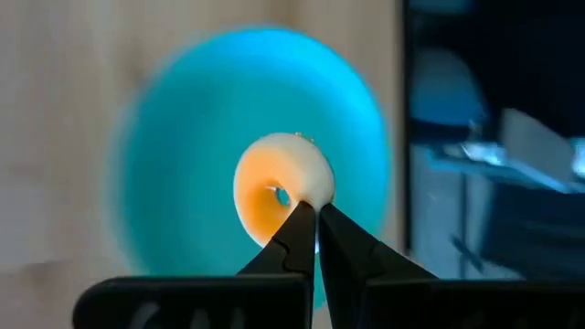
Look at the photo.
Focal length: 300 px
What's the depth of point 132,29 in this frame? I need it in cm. About 16.6 centimetres.
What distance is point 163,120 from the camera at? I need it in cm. About 17.3 centimetres from the camera.
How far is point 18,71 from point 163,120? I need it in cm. About 6.8 centimetres apart.
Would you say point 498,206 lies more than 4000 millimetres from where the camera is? No.
